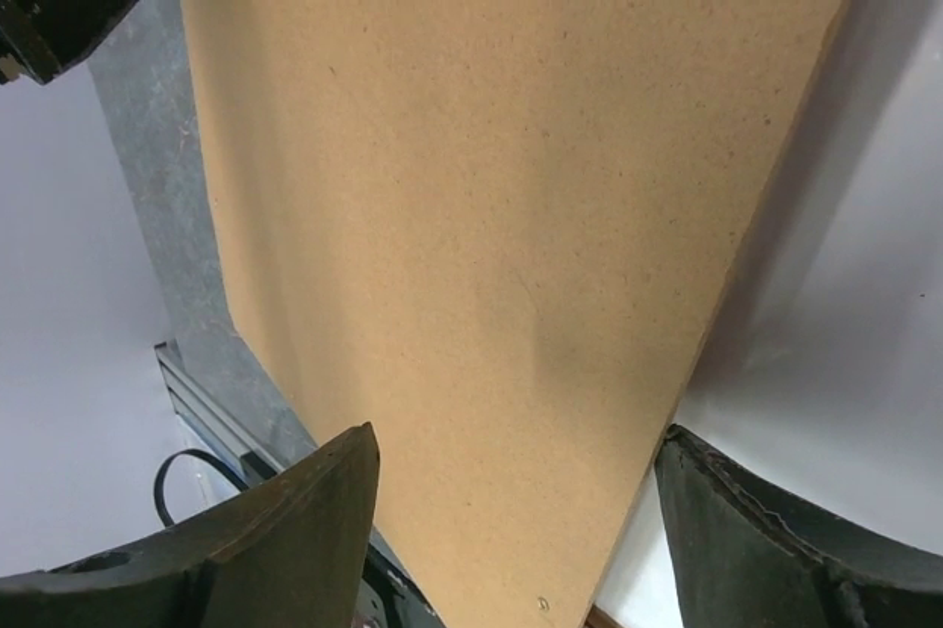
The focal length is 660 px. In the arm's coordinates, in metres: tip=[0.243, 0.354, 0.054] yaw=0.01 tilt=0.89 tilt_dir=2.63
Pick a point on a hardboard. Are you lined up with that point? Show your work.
Hardboard: at (491, 162)
Spot straight below the gripper: (623, 381)
Offset right in the image ~ -0.053 m
Offset up in the image ~ 0.049 m
Image right, in the arm's axes = (cos(yaw), sin(yaw)) = (cos(0.01), sin(0.01)) = (1.000, 0.010)
Image up, in the arm's axes = (-sin(yaw), cos(yaw)) = (-0.010, 1.000)
Move = offset right * image right + offset up * image up = -0.053 * (1.000, 0.010) + 0.049 * (-0.010, 1.000) = (-0.053, 0.048) m
Goal = tip + move = (0.243, 0.354) + (-0.053, 0.048) = (0.190, 0.402) m
Distance to move = sqrt((-0.053)**2 + 0.048**2) = 0.072 m
Lined up (within 0.02 m)? 0.072 >= 0.02, so no
